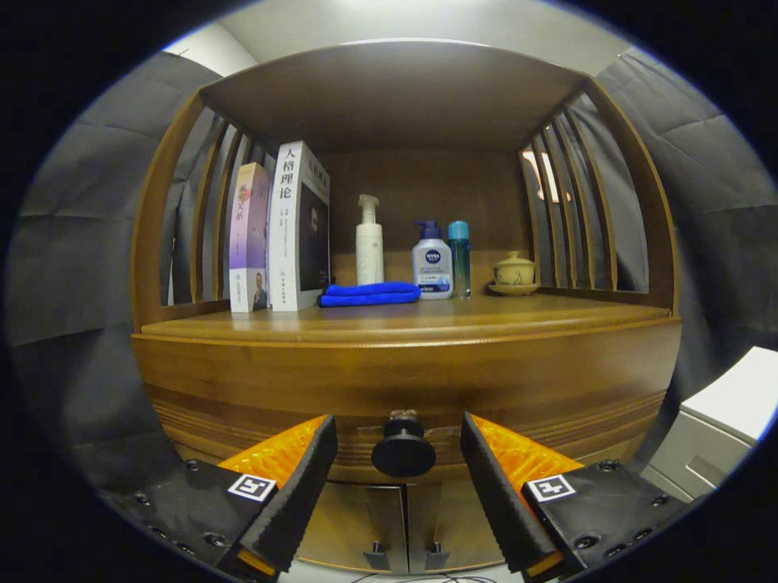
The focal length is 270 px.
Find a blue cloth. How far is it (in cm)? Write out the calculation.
Position in the image: (389, 293)
Edges: (318, 297), (420, 291)
Apparent size = √((420 − 318)² + (297 − 291)²) = 102 px
True size ≈ 13.7 cm
Depth = focal length × true size / apparent size = 270 × 13.7 / 102 = 36.3 cm
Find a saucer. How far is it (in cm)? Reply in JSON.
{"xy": [512, 290], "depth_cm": 42.4}
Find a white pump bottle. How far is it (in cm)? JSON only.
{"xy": [367, 232], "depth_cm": 40.8}
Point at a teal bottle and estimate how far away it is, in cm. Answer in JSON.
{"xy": [456, 228], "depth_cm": 42.0}
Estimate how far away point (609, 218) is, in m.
0.27
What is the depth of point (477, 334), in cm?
17.0
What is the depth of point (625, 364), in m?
0.17
